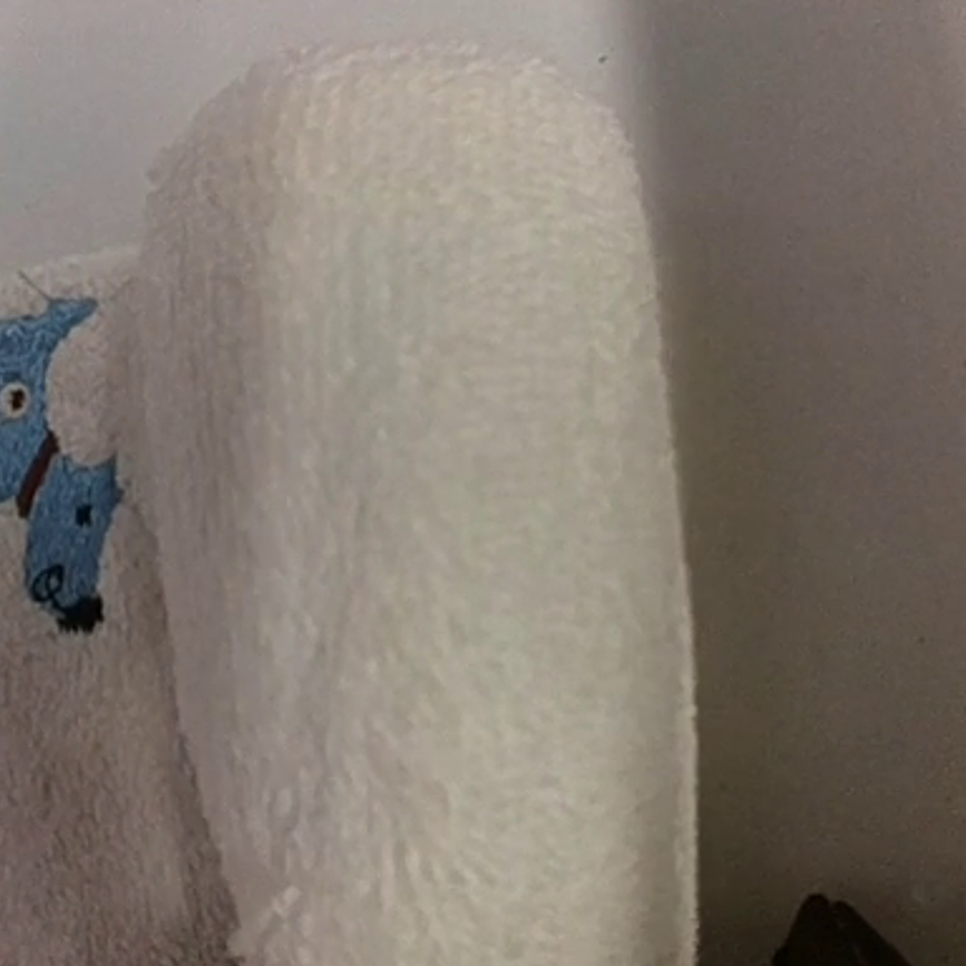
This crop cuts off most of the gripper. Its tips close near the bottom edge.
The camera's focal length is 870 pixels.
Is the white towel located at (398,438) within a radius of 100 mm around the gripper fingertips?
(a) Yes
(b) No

a

